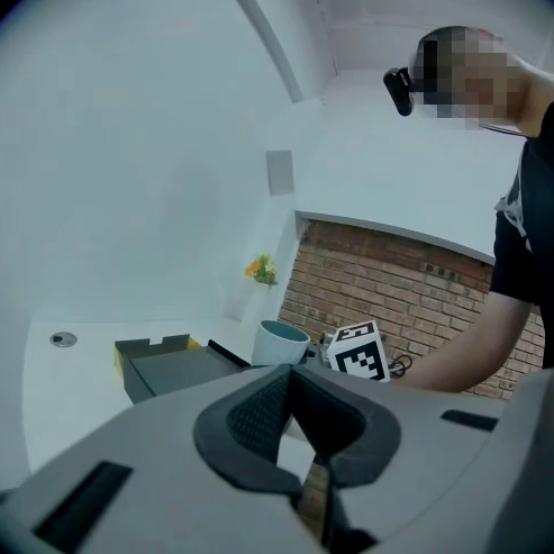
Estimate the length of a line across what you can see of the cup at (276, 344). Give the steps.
Physical size ≈ 7.1 cm
Edges: (255, 341), (306, 350)
Apparent size = √((306 - 255)² + (350 - 341)²) = 52 px
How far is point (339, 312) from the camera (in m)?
0.87
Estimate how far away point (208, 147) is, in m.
0.47
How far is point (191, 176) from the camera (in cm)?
46.5
